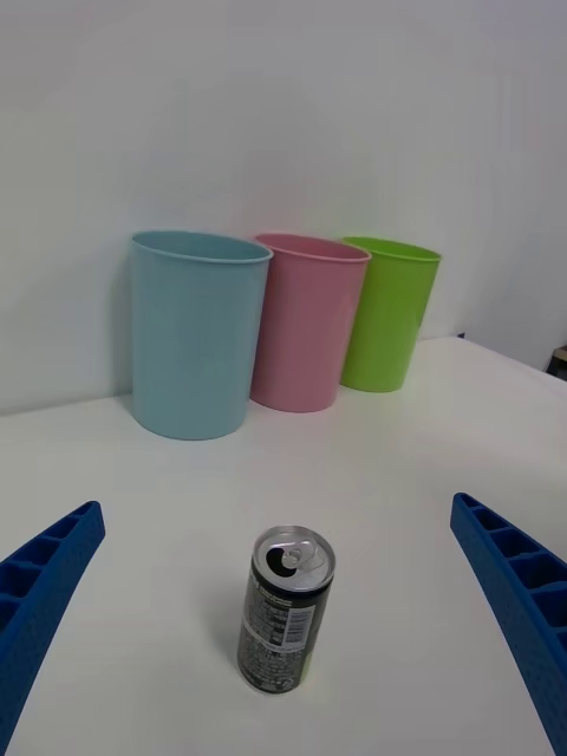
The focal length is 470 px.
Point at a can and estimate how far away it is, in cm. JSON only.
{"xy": [285, 612], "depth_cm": 27.4}
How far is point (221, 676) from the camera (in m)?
0.32
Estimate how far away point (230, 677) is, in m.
0.32
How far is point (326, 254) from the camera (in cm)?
70.3
